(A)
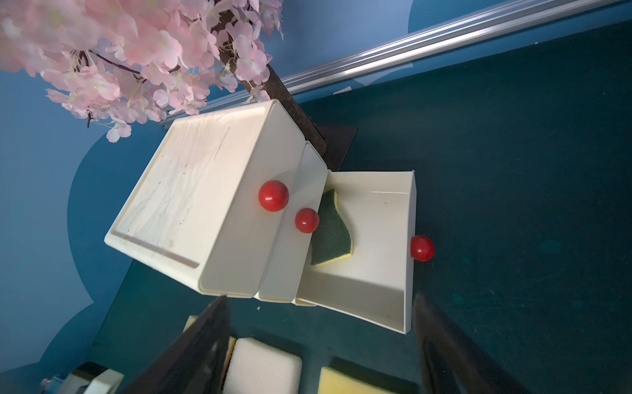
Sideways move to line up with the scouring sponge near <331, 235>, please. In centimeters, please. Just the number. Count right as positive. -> 2.3
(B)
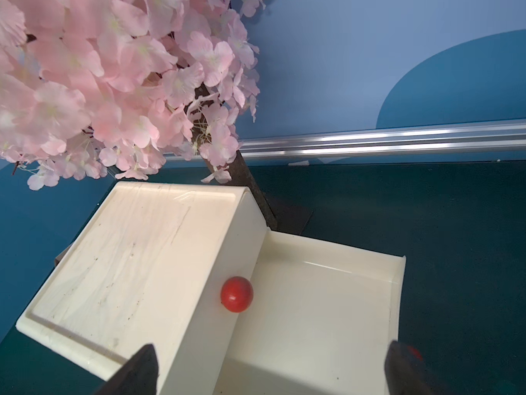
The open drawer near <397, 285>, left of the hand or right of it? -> right
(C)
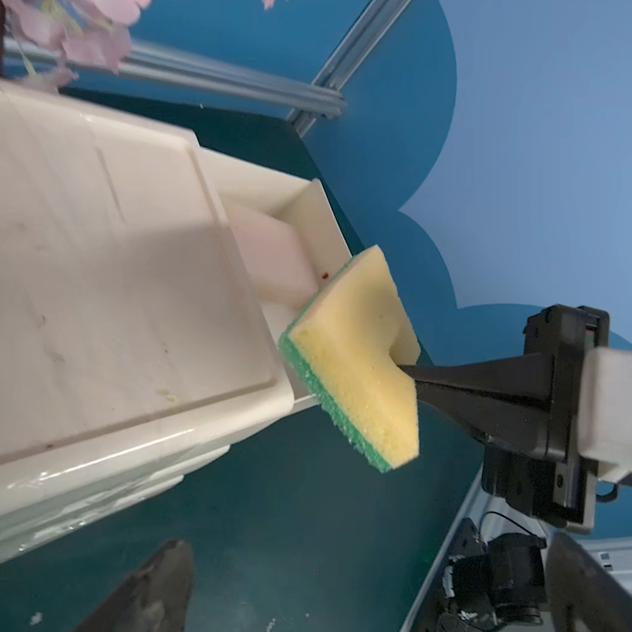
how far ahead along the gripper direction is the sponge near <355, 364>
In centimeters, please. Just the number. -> 7.7
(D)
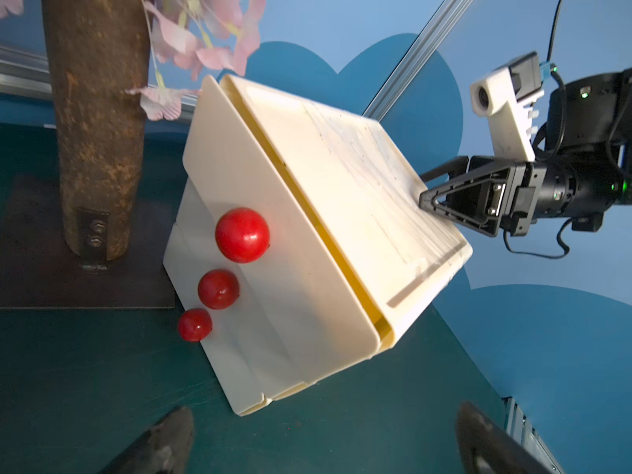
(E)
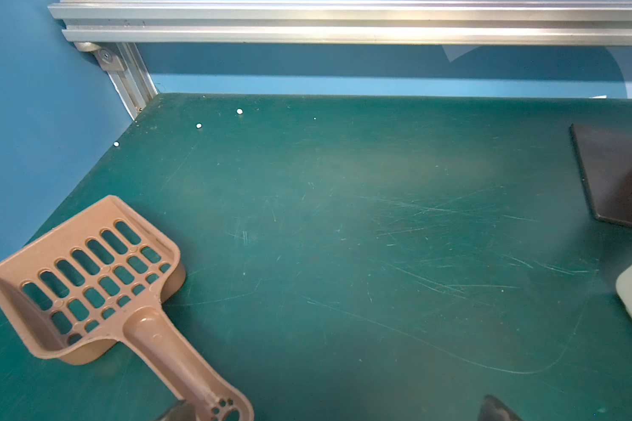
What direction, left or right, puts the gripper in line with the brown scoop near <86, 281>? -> left
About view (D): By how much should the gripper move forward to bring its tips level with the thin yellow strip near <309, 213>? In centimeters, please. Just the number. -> 8.9
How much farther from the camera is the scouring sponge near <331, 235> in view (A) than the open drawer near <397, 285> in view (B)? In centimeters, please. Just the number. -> 7.8
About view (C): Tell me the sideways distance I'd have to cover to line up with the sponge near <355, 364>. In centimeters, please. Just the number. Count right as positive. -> -0.5
